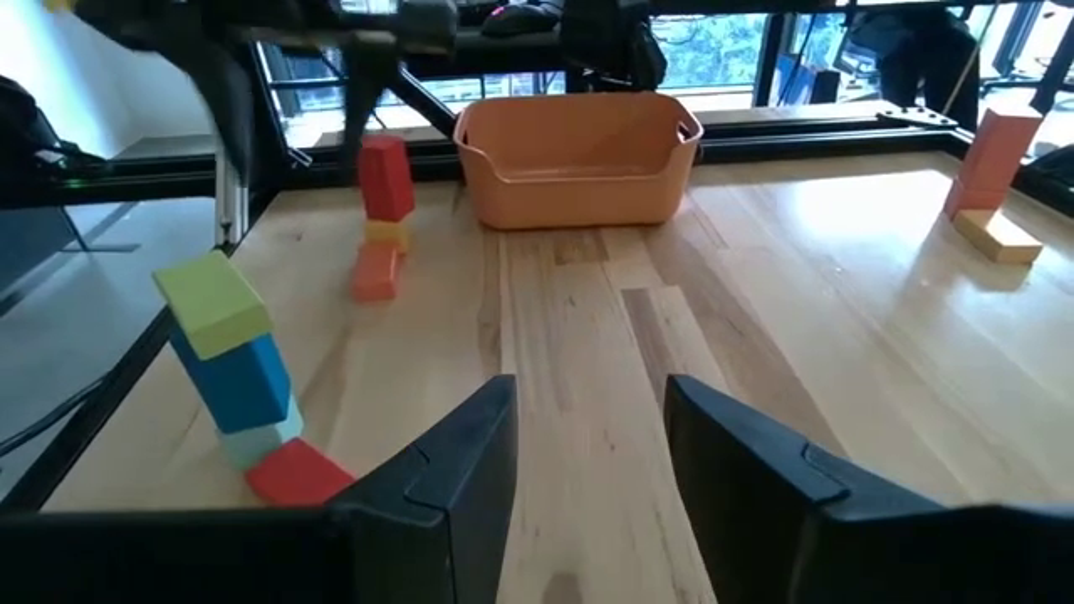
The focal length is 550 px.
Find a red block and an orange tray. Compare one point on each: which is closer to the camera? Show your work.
Red block: at (386, 182), depth ~ 41.9 cm
Orange tray: at (576, 158), depth ~ 55.5 cm
Compare the depths: 41.9 < 55.5
Closer: red block
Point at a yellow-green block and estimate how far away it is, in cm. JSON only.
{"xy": [213, 302], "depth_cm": 21.9}
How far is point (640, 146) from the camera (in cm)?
54.9
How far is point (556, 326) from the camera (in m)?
0.372
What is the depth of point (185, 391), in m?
0.330
